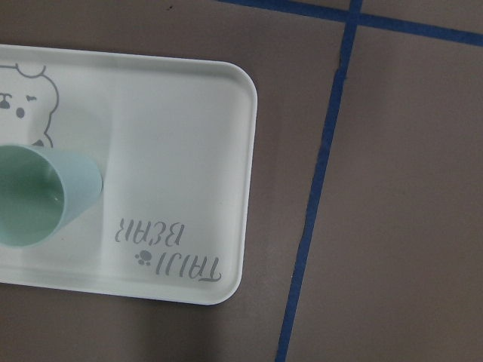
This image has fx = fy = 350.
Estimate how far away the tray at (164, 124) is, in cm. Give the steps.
Real span ~ 22.2 cm
Edge pixels: (111, 293), (130, 55)
Span in the image = sqrt((130 - 111)**2 + (293 - 55)**2) = 239 px
Depth = focal length * real span / span in the image = 350 * 22.2 / 239 = 32.5 cm
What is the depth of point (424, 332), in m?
0.335
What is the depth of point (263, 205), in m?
0.325
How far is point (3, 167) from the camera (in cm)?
27.0
